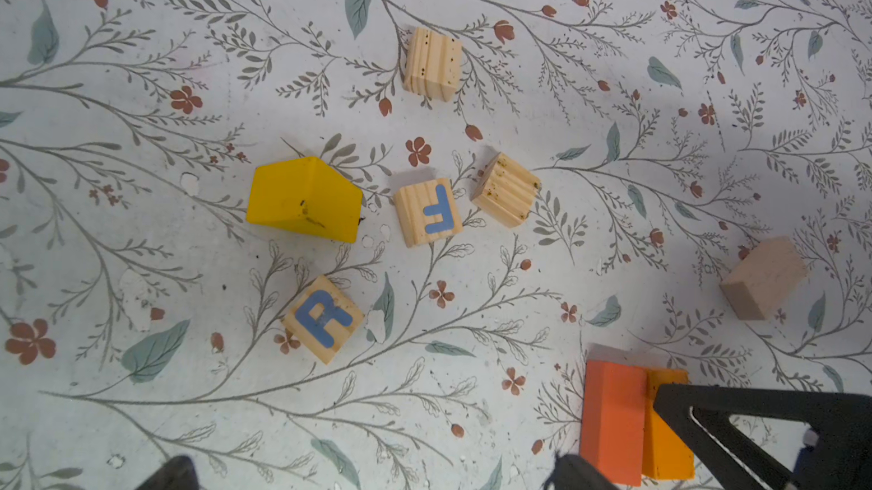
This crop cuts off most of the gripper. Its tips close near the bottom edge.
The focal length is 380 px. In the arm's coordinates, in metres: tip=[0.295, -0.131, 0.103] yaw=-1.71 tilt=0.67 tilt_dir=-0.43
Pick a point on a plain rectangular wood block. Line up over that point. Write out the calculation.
Plain rectangular wood block: pixel (760, 283)
Going straight down, the gripper lands at: (331, 405)
Offset right in the picture ≈ 0.285 m
Offset up in the picture ≈ 0.064 m
Picture right, in the arm's axes = (cos(yaw), sin(yaw)) = (cos(-1.71), sin(-1.71)) = (-0.139, -0.990)
Picture up, in the arm's axes = (-sin(yaw), cos(yaw)) = (0.990, -0.139)
Move = offset right * picture right + offset up * picture up = 0.285 * (-0.139, -0.990) + 0.064 * (0.990, -0.139) = (0.024, -0.291) m
Target = tip + move = (0.295, -0.131) + (0.024, -0.291) = (0.319, -0.422) m
Distance to move = sqrt(0.024^2 + (-0.291)^2) = 0.292 m
Lined up before the move (within 0.02 m)? 0.292 >= 0.02, so no
